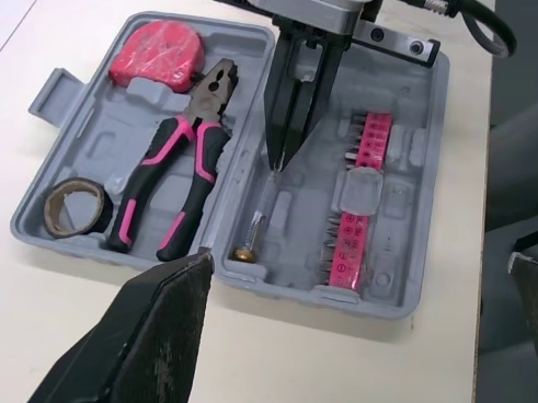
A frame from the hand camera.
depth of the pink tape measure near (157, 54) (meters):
0.31
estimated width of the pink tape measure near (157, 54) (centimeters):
6
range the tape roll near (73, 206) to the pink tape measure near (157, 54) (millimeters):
125
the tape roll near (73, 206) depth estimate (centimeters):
27
